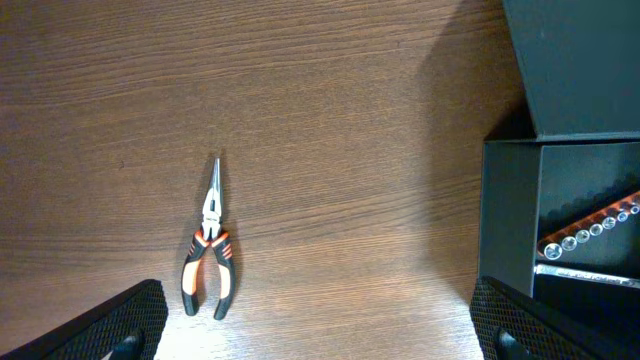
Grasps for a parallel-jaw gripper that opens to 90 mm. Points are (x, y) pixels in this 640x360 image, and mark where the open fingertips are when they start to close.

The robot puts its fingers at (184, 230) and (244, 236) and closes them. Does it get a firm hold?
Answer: Yes

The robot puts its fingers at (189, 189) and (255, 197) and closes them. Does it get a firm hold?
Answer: No

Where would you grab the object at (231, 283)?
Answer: [[185, 235], [243, 242]]

